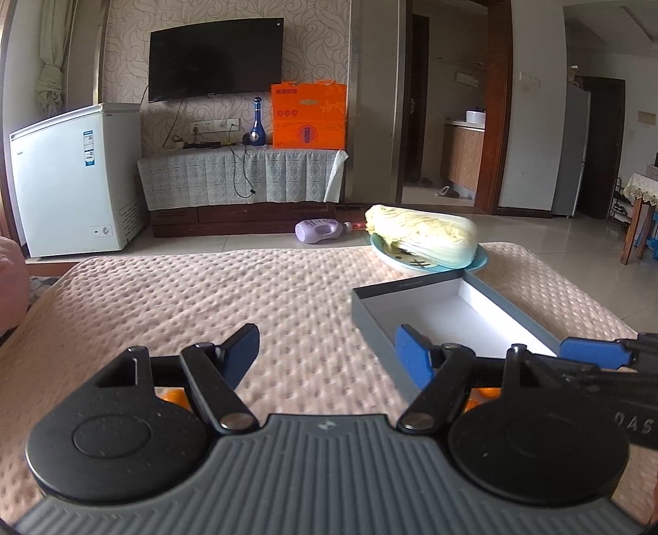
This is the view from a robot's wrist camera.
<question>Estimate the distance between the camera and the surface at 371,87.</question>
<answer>Approx. 190 cm.</answer>
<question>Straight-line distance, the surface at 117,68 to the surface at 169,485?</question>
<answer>Approx. 255 cm.</answer>
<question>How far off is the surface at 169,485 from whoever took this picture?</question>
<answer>Approx. 4 cm.</answer>
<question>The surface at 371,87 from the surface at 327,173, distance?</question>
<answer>Approx. 79 cm.</answer>
